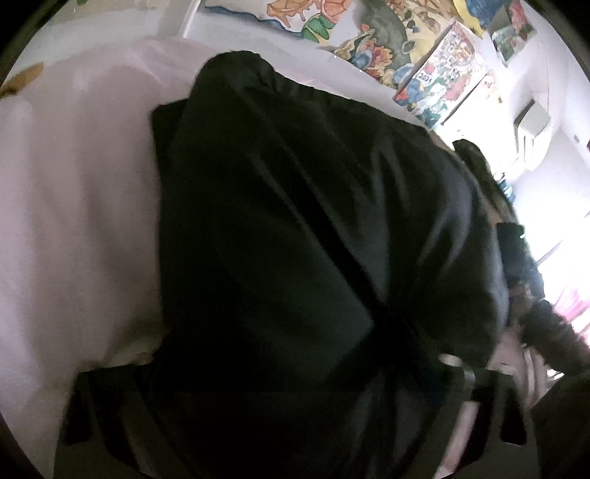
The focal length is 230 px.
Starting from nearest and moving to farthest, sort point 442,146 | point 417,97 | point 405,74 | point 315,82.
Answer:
point 315,82 → point 405,74 → point 417,97 → point 442,146

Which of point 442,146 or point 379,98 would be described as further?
point 442,146

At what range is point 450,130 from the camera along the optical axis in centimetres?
66.2

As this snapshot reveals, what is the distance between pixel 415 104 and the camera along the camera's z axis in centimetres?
52.2

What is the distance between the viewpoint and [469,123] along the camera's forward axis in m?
0.639

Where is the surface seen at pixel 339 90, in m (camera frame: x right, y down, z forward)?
(0.105, -0.385, 0.439)

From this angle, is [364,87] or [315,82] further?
[364,87]

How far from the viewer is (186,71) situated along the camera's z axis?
142mm

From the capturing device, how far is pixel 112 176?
0.262 feet

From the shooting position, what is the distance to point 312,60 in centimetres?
35.2

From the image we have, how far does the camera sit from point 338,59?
0.361 metres

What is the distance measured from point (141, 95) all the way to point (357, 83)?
1.698 ft

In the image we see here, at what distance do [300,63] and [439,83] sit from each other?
0.472 m

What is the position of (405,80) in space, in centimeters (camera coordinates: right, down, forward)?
(30.4, -46.5, 43.7)

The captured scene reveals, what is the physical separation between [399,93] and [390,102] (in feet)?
0.135

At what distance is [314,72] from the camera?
0.380 metres

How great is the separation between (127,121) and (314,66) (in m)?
0.442

